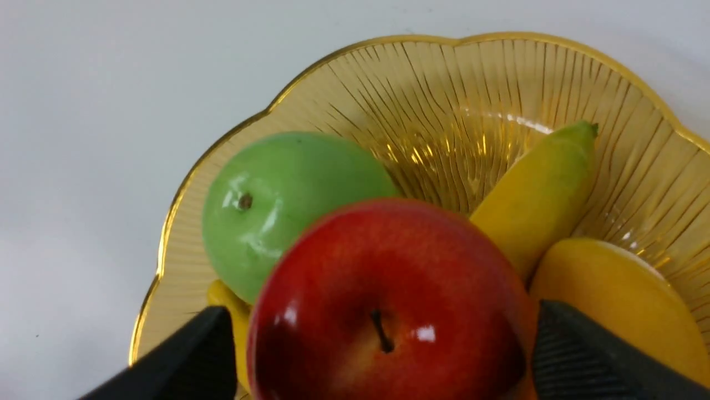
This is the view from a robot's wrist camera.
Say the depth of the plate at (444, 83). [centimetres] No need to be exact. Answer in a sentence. The camera is 24 centimeters from the plate at (444, 83).
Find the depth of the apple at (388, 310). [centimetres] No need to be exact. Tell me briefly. Close to 11 centimeters.
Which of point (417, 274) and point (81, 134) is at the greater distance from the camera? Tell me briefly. Looks like point (81, 134).
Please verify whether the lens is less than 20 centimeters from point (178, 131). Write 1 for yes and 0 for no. 0
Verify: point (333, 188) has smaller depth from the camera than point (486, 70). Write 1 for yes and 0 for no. 1
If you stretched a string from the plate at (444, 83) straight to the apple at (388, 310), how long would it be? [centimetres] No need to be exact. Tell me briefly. Around 15 centimeters.
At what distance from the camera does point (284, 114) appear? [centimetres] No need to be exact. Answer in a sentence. It's about 25 centimeters away.
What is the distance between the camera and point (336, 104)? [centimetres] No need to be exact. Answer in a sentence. The depth is 25 centimeters.
